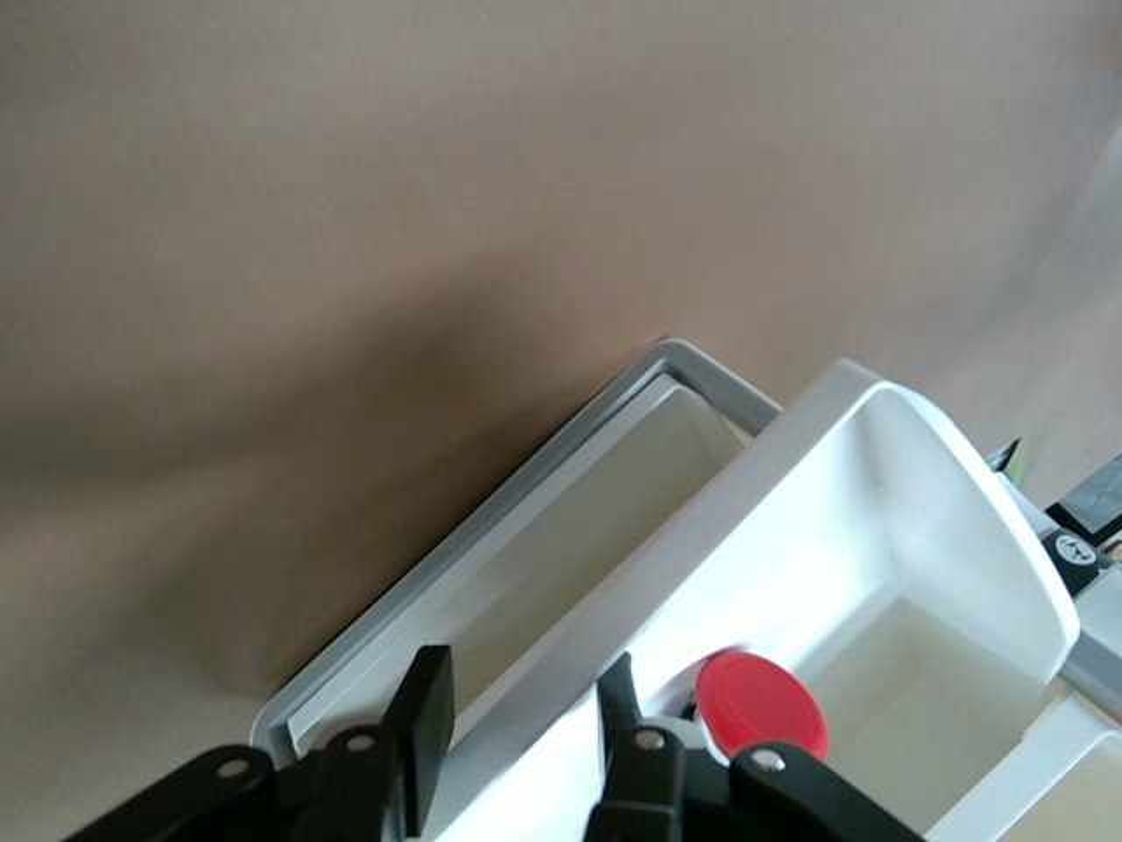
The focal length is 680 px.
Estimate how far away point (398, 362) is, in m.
0.267
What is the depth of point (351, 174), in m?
0.216
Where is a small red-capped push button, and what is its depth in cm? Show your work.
Location: (749, 700)
Edges: (696, 702), (815, 705)
Apparent size = √((815 - 696)² + (705 - 702)²) = 119 px
Real size ≈ 3.1 cm
Depth = focal length · real size / apparent size = 680 · 3.1 / 119 = 17.7 cm
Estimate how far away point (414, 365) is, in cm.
27.2
